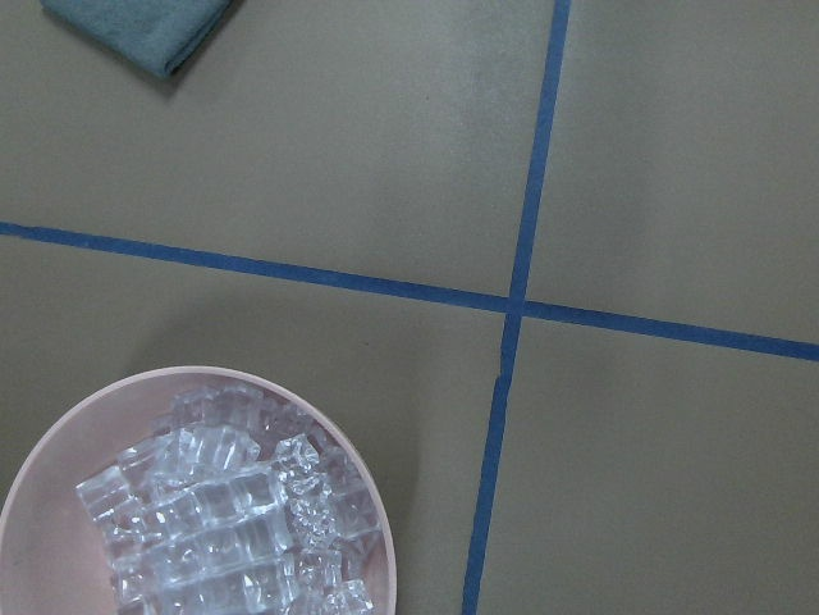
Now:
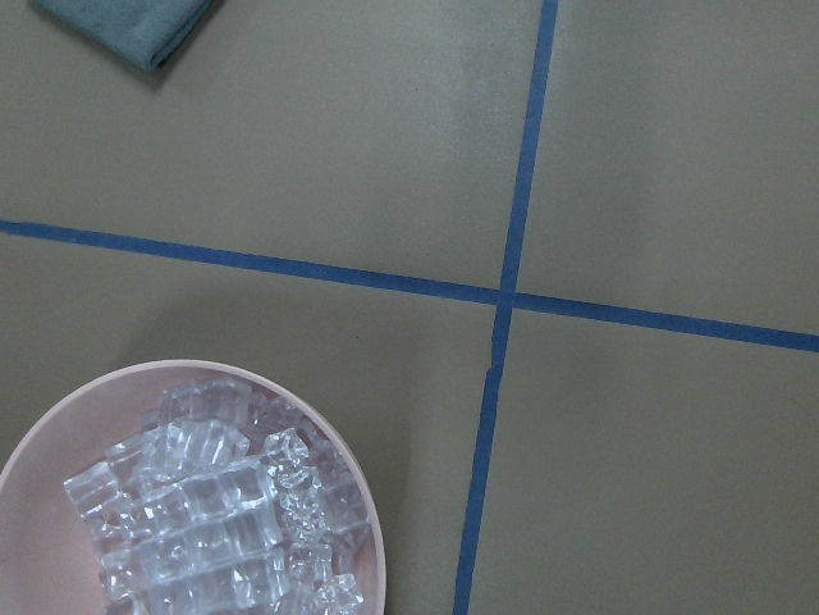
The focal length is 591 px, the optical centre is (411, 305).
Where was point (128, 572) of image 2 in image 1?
[139, 575]
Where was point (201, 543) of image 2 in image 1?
[212, 548]
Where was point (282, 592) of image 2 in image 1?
[292, 597]
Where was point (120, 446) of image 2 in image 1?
[132, 450]
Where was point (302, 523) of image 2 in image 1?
[312, 529]
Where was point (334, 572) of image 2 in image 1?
[344, 577]
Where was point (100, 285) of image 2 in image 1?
[112, 290]
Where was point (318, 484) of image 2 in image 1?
[328, 490]
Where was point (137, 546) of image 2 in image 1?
[148, 550]
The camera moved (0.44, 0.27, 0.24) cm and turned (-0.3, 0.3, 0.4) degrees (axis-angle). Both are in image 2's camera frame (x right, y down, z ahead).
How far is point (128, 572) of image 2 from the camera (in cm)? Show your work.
Same point in image 1: (139, 575)
Lens distortion: small
With the camera's turn undone = (139, 575) rotated by (0.3, -0.3, -0.4) degrees = (138, 574)
Parallax in x = 138 - 128 = 10 px
Pixels from centre = 138 - 411 = -273 px
Depth = (focal length × move right - pixels from centre × move ahead) / parallax = (591 × 0.44 - (-273) × 0.24) / 10 = (260.04 - (-65.52)) / 10 = 325.56 / 10 = 32.6 cm
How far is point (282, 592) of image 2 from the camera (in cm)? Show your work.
Same point in image 1: (292, 597)
Lens distortion: small
With the camera's turn undone = (292, 597) rotated by (0.3, -0.3, -0.4) degrees = (291, 594)
Parallax in x = 291 - 282 = 9 px, too small to triangulate
Depth ≈ 31.5 cm
